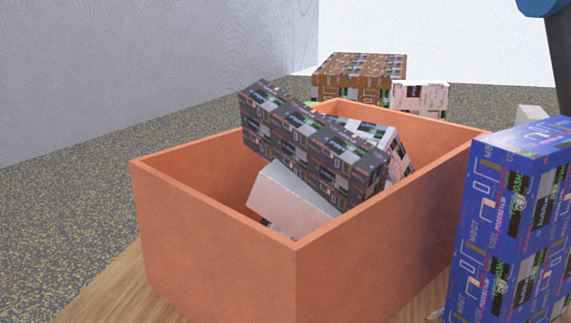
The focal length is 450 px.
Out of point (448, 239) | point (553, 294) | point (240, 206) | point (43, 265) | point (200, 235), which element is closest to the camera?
point (200, 235)

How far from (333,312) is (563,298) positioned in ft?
0.921

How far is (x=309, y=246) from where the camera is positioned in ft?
1.170

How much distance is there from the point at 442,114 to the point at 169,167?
1.559ft

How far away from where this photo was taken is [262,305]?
1.311 ft

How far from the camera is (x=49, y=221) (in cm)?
220.2

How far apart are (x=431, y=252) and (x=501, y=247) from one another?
14.3cm

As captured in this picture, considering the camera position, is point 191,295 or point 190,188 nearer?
point 190,188

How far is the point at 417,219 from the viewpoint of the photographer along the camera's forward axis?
493 mm

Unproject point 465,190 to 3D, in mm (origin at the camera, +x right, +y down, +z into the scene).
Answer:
(173, 28, 436)

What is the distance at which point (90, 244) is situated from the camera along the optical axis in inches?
79.08

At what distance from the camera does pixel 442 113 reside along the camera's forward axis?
2.530 feet

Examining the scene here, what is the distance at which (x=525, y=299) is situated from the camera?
452 mm

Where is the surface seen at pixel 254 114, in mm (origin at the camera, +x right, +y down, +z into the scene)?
(-36, -54, 519)

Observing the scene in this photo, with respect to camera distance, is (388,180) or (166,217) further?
(388,180)

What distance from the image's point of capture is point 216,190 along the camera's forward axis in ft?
2.002
